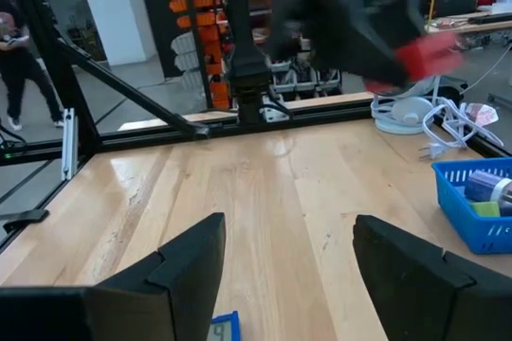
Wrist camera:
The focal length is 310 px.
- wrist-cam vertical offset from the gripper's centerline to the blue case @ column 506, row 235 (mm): down: 108
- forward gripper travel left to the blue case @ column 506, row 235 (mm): 159
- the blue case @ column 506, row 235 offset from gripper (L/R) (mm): right: 231
